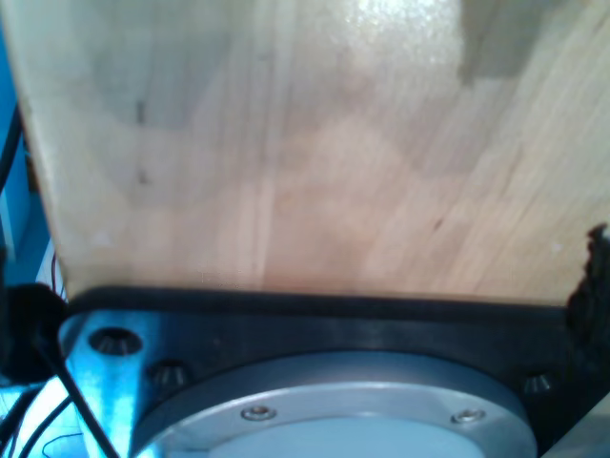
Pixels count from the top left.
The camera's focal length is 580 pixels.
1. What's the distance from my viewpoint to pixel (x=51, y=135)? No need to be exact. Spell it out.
Ten centimetres
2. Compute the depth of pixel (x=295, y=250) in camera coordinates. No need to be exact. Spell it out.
Twelve centimetres
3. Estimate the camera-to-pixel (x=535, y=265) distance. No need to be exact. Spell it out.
Thirteen centimetres
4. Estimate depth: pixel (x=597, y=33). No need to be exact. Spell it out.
Nine centimetres
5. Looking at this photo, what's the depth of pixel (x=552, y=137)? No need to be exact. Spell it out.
Ten centimetres
